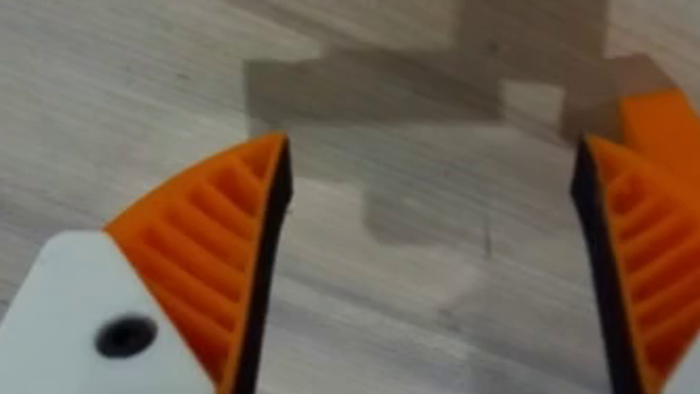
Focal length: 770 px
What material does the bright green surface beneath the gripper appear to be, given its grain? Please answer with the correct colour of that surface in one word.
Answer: Grey
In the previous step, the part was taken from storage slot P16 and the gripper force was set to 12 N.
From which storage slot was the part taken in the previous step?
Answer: Storage slot P16
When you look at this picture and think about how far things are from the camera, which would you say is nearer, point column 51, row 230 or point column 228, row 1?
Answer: point column 228, row 1
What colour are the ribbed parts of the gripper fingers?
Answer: Bright orange
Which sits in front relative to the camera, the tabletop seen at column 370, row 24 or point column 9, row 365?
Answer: point column 9, row 365
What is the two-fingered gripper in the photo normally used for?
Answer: It is normally used for grasping and holding objects.
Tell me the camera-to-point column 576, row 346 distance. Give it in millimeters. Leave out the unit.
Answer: 297
